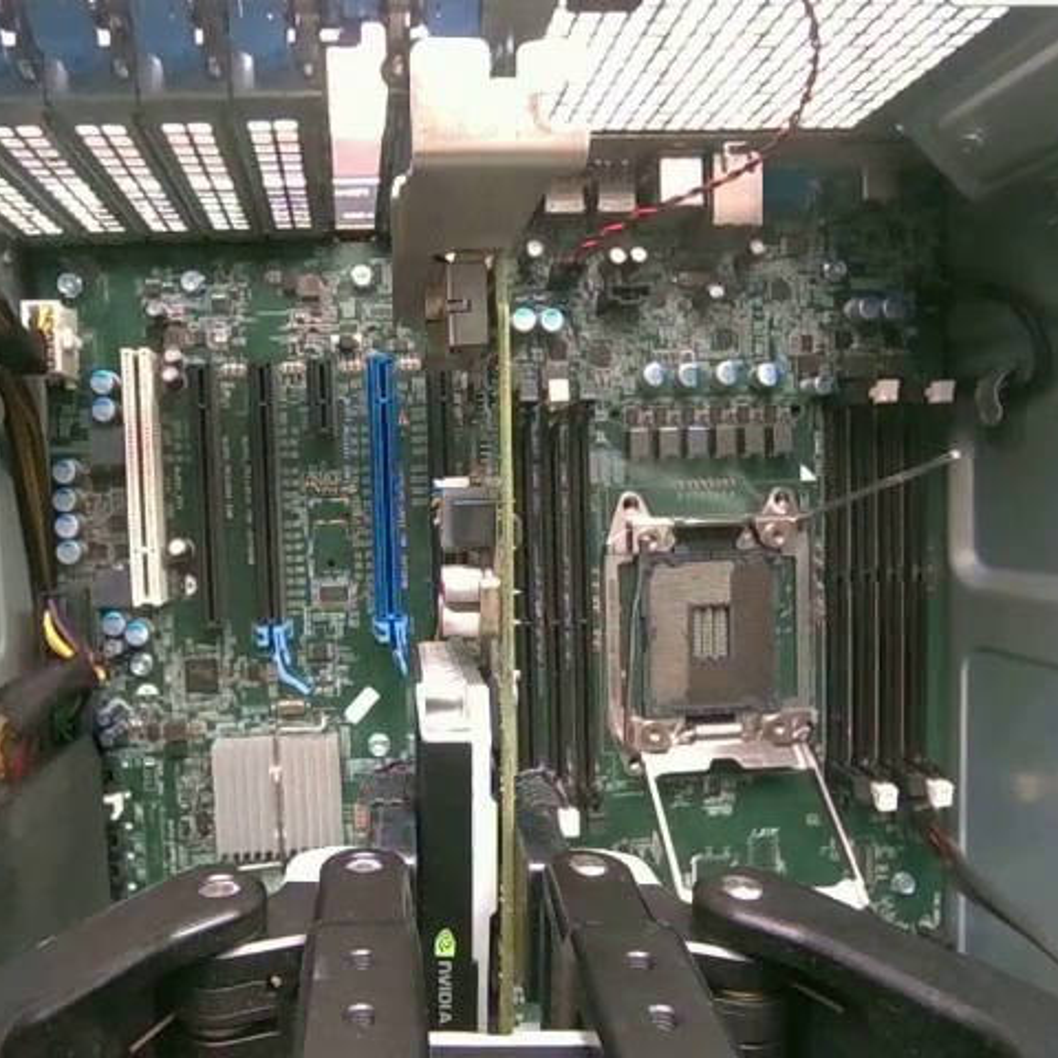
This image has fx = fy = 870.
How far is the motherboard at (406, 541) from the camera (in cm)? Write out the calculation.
Physical size ≈ 31.7 cm
Edges: (57, 537), (939, 548)
Apparent size = √((939 - 57)² + (548 - 537)²) = 882 px
Depth = focal length · physical size / apparent size = 870 · 31.7 / 882 = 31.3 cm
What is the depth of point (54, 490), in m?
0.297
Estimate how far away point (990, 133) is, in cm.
24.0
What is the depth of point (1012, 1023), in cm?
7.4
